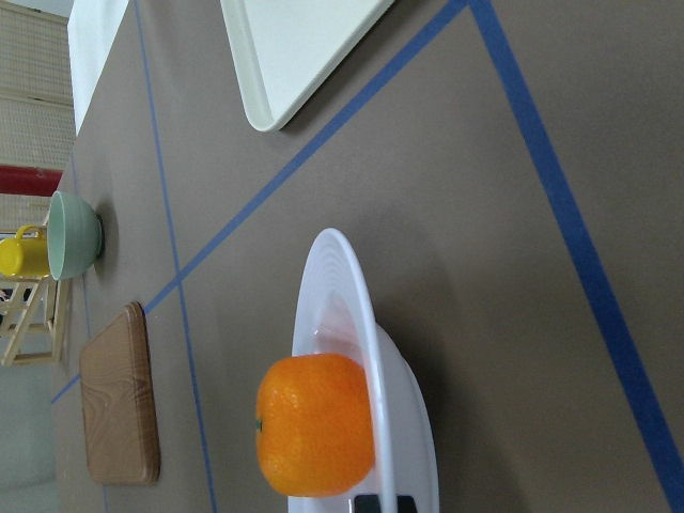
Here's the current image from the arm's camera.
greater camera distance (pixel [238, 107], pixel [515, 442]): pixel [238, 107]
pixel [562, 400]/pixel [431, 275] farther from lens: pixel [431, 275]
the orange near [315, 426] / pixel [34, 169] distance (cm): 119.9
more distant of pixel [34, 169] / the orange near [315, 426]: pixel [34, 169]
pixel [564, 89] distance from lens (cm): 20.1
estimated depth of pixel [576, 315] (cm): 19.6
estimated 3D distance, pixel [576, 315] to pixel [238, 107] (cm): 32.2
